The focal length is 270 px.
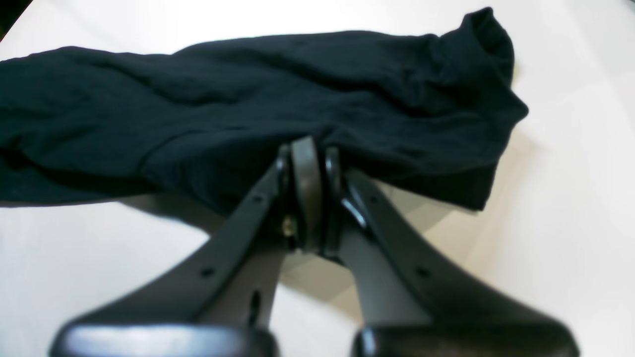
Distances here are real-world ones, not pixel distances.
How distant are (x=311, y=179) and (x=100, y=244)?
221 mm

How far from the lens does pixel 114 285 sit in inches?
8.05

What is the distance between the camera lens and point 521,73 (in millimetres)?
258

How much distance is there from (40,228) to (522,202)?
39.3cm

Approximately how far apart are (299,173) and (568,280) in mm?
200

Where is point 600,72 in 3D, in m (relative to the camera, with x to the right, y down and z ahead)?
(0.264, -0.100, 0.250)

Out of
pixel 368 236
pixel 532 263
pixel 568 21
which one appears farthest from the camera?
pixel 568 21

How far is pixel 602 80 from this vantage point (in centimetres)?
24.5

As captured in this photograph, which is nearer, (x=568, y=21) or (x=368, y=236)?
(x=368, y=236)

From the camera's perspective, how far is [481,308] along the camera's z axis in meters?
0.05

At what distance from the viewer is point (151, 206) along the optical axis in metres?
0.23

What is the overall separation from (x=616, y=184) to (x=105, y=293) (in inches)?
15.48

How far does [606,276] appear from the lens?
174 millimetres

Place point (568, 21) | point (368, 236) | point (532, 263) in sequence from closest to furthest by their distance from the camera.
point (368, 236), point (532, 263), point (568, 21)

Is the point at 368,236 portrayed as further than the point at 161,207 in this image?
No

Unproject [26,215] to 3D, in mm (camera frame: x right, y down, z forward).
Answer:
(-258, 33, 236)

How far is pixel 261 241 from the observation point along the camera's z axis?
7.3cm

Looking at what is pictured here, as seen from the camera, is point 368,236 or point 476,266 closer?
point 368,236

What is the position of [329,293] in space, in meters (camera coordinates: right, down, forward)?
(0.007, 0.079, 0.187)

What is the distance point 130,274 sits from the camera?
207mm

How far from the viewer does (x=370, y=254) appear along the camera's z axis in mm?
73

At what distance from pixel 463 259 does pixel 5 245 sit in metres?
0.37

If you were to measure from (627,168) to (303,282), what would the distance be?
0.26 metres
